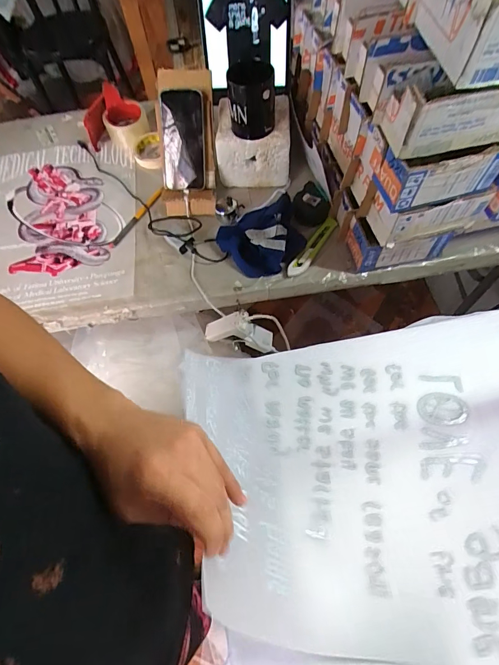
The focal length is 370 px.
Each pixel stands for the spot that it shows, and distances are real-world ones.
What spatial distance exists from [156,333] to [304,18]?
2.166 ft

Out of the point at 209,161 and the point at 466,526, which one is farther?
the point at 209,161

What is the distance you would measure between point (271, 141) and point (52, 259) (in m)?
0.486

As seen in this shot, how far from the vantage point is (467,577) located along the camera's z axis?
0.357 m

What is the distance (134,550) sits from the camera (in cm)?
31.5

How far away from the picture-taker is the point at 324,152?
75.0cm

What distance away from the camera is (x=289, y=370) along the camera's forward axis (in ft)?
1.508

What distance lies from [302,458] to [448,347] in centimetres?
23.1

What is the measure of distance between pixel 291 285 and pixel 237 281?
0.326ft

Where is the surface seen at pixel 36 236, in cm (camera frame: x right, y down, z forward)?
(-44.2, -19.8, 76.8)

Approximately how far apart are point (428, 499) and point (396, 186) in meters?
0.393

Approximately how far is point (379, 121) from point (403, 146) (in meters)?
0.061

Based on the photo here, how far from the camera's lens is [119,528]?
29.6 centimetres

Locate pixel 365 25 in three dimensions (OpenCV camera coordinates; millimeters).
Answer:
(152, -400, 483)

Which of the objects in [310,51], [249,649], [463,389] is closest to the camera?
[249,649]

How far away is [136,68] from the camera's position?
7.363ft

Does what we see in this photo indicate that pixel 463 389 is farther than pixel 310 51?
No

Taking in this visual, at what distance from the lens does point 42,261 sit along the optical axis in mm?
737

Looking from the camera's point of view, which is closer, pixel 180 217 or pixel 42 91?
pixel 180 217

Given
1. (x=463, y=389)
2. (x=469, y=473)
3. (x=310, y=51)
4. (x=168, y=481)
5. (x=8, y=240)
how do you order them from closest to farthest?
1. (x=168, y=481)
2. (x=469, y=473)
3. (x=463, y=389)
4. (x=310, y=51)
5. (x=8, y=240)

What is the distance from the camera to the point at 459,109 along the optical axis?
412 mm

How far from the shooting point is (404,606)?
34.8cm

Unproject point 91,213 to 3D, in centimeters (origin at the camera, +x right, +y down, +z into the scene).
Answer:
(-33.7, -25.3, 78.8)
